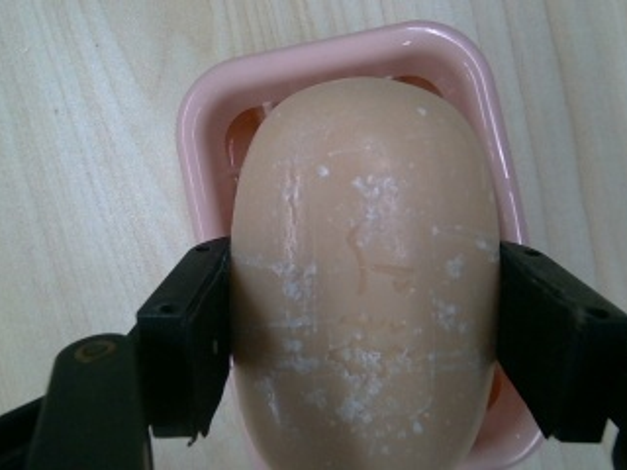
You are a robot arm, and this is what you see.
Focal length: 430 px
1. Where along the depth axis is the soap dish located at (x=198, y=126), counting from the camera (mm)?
110 millimetres from the camera.
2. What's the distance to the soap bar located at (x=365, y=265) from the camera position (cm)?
Estimated at 6.9 centimetres.
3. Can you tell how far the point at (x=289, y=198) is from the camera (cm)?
Roughly 7.1 centimetres.
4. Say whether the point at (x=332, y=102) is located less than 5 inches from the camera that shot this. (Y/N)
Y
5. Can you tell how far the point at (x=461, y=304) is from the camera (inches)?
Looks like 2.8 inches.
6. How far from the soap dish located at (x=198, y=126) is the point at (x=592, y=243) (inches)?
approx 5.3 inches
